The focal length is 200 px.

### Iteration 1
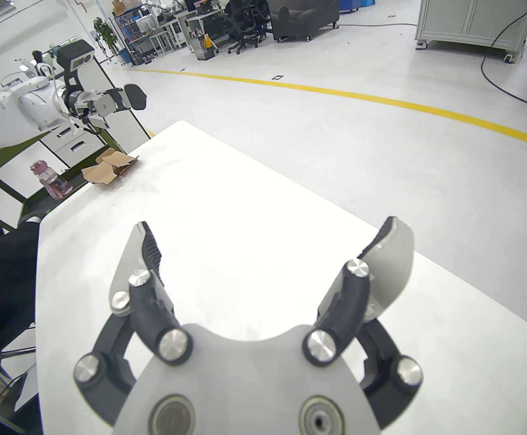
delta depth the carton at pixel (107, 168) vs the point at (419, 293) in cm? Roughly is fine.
approx. 33 cm
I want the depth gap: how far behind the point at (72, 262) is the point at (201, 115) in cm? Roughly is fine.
approx. 169 cm
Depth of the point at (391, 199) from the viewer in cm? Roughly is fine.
approx. 102 cm

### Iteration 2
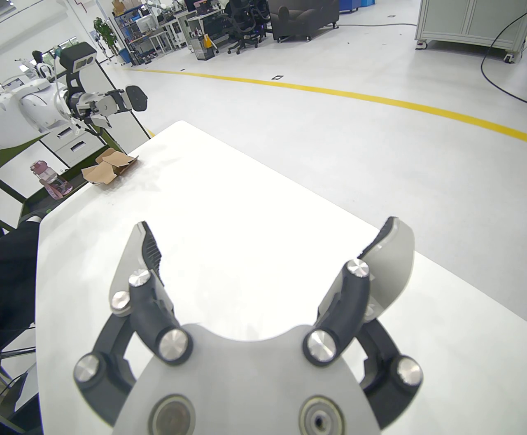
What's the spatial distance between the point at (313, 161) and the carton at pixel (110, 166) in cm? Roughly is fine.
approx. 113 cm

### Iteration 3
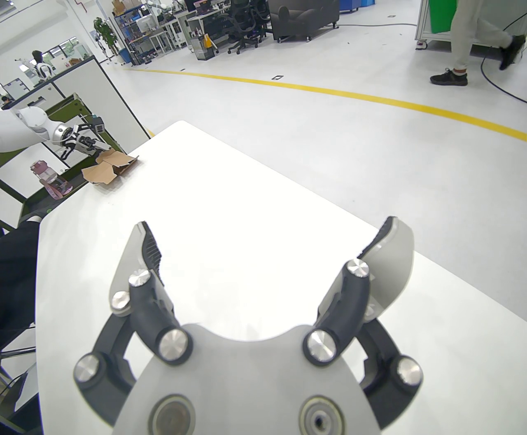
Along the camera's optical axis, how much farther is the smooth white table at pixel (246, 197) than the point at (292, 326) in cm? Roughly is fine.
approx. 16 cm
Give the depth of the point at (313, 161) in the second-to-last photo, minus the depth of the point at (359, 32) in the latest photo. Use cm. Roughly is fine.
-141 cm
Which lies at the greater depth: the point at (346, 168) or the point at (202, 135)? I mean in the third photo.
the point at (346, 168)

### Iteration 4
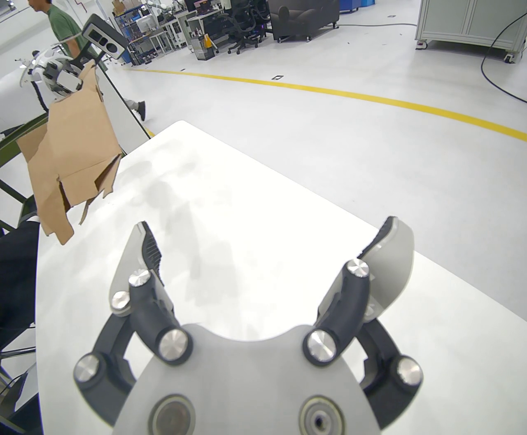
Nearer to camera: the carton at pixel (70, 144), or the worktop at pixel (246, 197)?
the carton
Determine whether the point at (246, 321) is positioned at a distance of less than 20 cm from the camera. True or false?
false
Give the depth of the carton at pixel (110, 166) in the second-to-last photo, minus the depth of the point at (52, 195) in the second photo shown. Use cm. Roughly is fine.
-27 cm

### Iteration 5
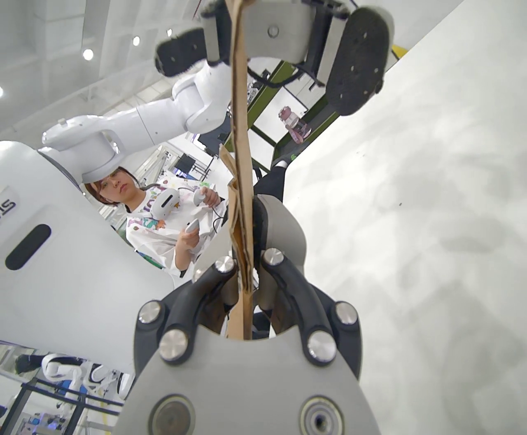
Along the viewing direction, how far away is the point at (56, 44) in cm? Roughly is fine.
approx. 316 cm

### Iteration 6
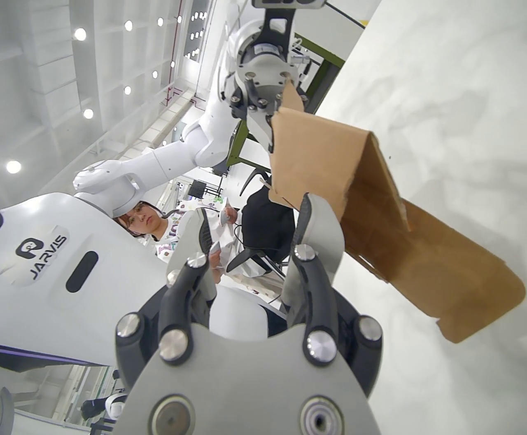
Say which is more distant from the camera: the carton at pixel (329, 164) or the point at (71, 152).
the point at (71, 152)
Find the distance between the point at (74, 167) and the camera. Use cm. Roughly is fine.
approx. 422 cm
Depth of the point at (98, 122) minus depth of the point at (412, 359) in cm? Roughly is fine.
approx. 438 cm
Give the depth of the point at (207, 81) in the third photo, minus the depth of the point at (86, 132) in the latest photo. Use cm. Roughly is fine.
-160 cm
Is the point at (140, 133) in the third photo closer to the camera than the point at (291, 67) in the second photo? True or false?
true
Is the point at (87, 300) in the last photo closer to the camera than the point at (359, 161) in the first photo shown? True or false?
true
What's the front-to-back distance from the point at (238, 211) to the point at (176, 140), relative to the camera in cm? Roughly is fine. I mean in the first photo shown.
approx. 25 cm
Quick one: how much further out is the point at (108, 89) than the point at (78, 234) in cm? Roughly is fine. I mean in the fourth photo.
approx. 59 cm
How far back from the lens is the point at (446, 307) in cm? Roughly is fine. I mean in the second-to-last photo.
approx. 17 cm
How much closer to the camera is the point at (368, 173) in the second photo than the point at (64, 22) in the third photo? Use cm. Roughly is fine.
187 cm
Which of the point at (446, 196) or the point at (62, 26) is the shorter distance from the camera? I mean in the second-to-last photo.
the point at (446, 196)
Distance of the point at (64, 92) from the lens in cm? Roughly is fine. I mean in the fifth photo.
approx. 372 cm
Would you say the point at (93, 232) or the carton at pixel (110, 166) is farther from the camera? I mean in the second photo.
the carton at pixel (110, 166)
